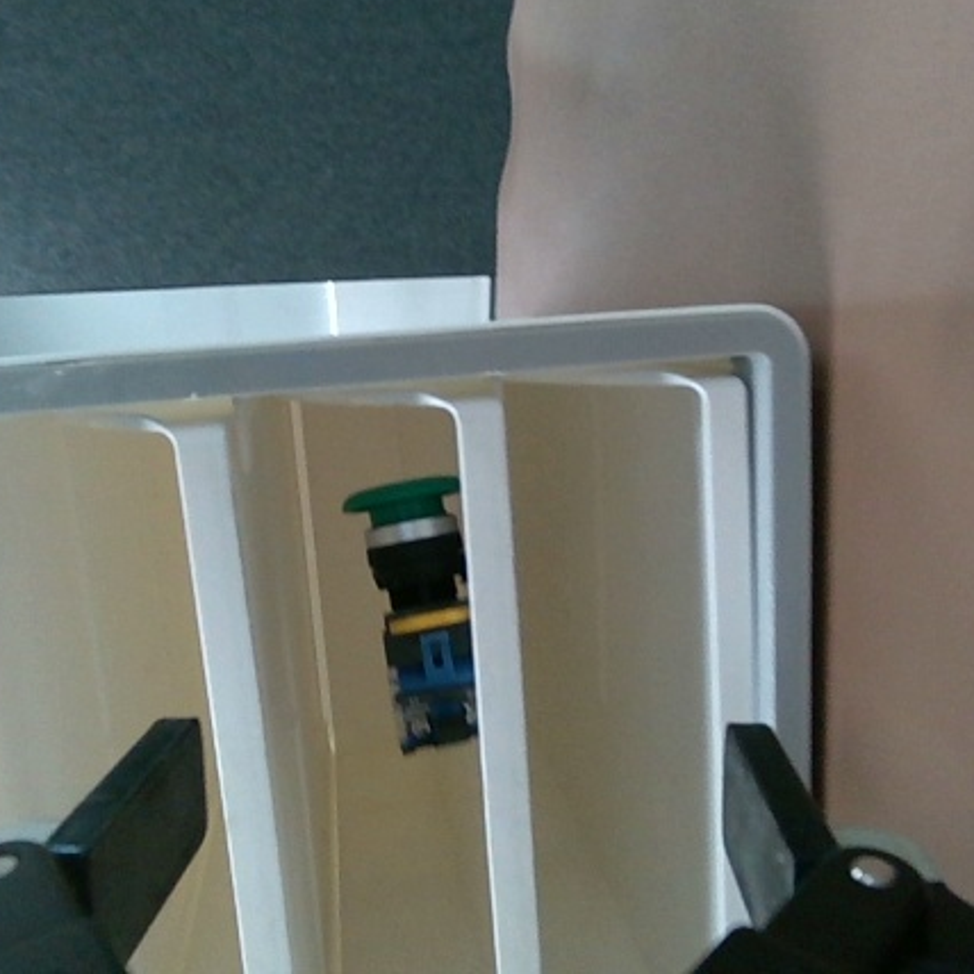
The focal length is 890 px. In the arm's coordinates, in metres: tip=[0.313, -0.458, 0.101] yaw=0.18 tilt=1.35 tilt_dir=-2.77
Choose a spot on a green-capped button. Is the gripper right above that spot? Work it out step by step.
Green-capped button: pixel (415, 615)
Going straight down, the gripper lands at: (969, 690)
Offset right in the image ≈ -0.092 m
Offset up in the image ≈ -0.013 m (measured parallel to the ground, though from here the point appears above the landing spot)
Image right, in the arm's axes = (cos(yaw), sin(yaw)) = (cos(0.18), sin(0.18)) = (0.984, 0.179)
Image up, in the arm's axes = (-sin(yaw), cos(yaw)) = (-0.179, 0.984)
Move = offset right · image right + offset up · image up = -0.092 · (0.984, 0.179) + (-0.013) · (-0.179, 0.984) = (-0.088, -0.029) m
New position = tip + move = (0.313, -0.458) + (-0.088, -0.029) = (0.225, -0.487) m
Length of the move = √((-0.088)² + (-0.029)²) = 0.093 m
Lined up (within 0.02 m)? 0.093 ≥ 0.02, so no
